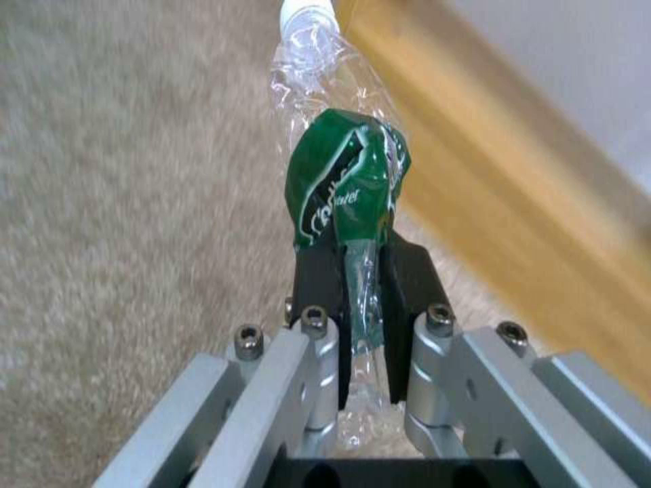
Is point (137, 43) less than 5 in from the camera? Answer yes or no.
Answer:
no
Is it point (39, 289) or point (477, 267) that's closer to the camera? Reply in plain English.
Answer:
Point (39, 289) is in front.
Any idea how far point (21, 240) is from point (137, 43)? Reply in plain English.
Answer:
Straight line: 7.0 in.
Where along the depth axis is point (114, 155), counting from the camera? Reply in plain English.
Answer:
About 8.9 in from the camera.
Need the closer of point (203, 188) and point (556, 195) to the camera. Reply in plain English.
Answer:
Point (203, 188).
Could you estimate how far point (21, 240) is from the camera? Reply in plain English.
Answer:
Close to 6.9 in.
